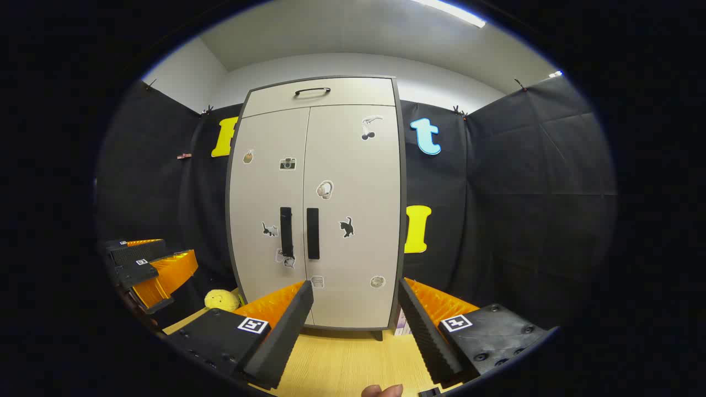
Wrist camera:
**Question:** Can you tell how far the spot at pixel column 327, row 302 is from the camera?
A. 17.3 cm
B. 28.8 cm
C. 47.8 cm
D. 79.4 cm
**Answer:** C. 47.8 cm

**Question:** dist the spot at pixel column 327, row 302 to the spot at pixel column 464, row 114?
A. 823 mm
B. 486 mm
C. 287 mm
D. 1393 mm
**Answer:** D. 1393 mm

